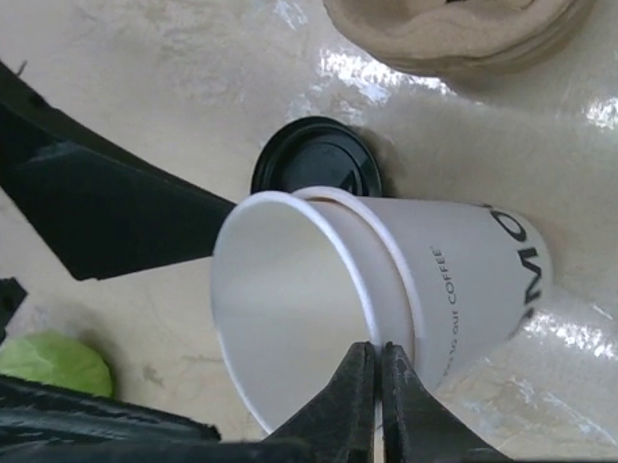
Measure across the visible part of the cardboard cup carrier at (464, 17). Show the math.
Real span ~ 9.4 cm
Edges: (330, 17), (579, 17)
Span in pixels = 579 - 330 = 249 px
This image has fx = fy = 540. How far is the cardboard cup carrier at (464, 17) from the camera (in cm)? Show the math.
Depth = focal length * real span / span in pixels = 540 * 9.4 / 249 = 20.4 cm
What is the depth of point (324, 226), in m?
0.147
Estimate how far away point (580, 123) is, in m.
0.257
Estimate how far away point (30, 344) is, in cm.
39.2
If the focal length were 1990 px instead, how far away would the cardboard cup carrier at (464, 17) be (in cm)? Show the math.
Depth = focal length * real span / span in pixels = 1990 * 9.4 / 249 = 75.1 cm
